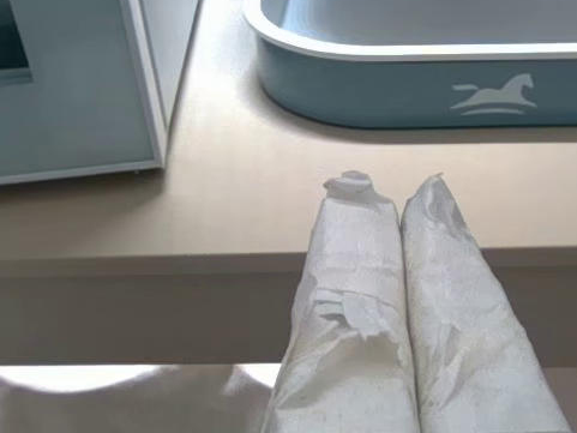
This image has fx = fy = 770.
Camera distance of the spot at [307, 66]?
54.0 centimetres
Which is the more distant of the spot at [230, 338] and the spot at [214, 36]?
The spot at [214, 36]
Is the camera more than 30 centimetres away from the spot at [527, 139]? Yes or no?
Yes
